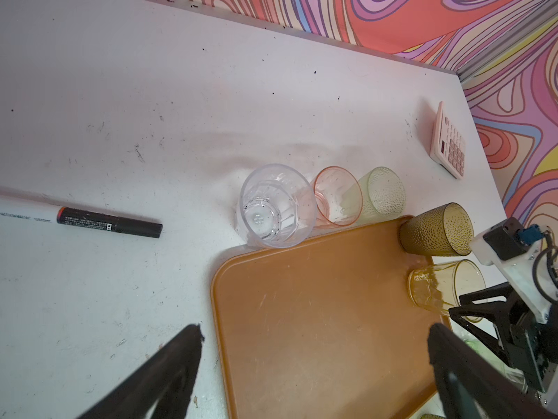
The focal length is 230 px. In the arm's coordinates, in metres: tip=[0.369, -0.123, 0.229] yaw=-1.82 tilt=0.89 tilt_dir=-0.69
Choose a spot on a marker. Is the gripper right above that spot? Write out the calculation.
Marker: at (72, 218)
Spot straight below the gripper: (227, 307)
Error right in the picture ≈ -0.148 m
Error up in the picture ≈ 0.079 m
Picture right, in the arm's axes = (cos(yaw), sin(yaw)) = (cos(-1.82), sin(-1.82)) = (-0.247, -0.969)
Picture up, in the arm's axes = (-sin(yaw), cos(yaw)) = (0.969, -0.247)
Move = error right * picture right + error up * picture up = -0.148 * (-0.247, -0.969) + 0.079 * (0.969, -0.247) = (0.113, 0.124) m
Goal = tip + move = (0.369, -0.123) + (0.113, 0.124) = (0.482, 0.001) m
Length of the move = sqrt(0.113^2 + 0.124^2) = 0.168 m
Lined up (within 0.02 m)? 0.168 >= 0.02, so no
